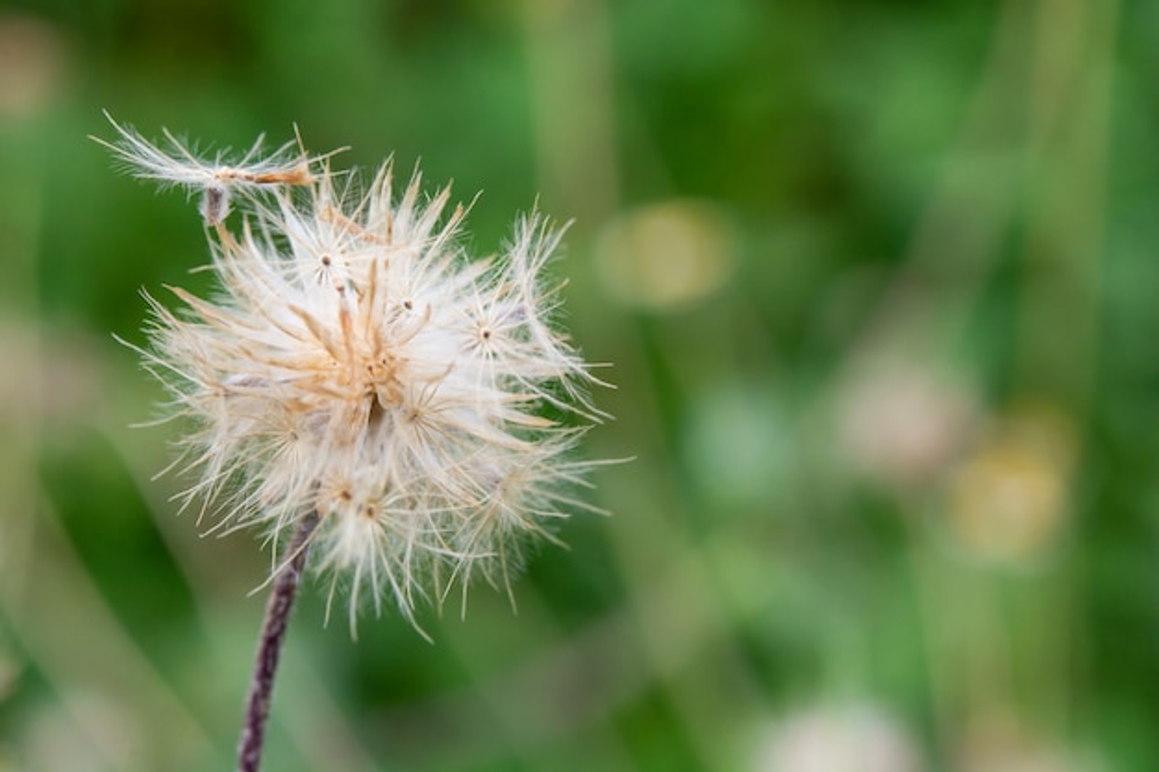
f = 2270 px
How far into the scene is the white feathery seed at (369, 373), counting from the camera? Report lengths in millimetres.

Approximately 114mm.

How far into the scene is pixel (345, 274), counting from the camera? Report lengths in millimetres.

Approximately 117mm.

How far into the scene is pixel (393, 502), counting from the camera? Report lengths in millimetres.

Approximately 116mm.

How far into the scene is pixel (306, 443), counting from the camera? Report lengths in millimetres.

Approximately 113mm.

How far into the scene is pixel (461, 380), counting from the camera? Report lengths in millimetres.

Approximately 118mm.

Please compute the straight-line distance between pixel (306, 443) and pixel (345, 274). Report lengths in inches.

About 0.4in apart.

